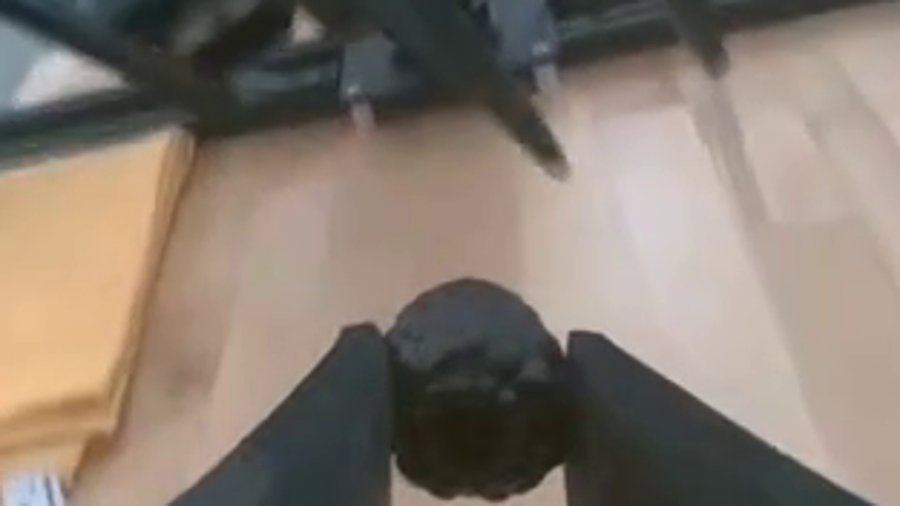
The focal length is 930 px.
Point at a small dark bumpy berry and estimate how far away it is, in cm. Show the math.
Location: (481, 366)
Opposite edges: (475, 279), (486, 498)
Apparent span = sqrt((486 - 475)^2 + (498 - 279)^2) = 219 px
Real span: about 2.5 cm
Depth = focal length * real span / apparent span = 930 * 2.5 / 219 = 10.6 cm
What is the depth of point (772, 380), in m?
0.339
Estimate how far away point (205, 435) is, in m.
0.391
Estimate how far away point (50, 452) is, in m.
0.389
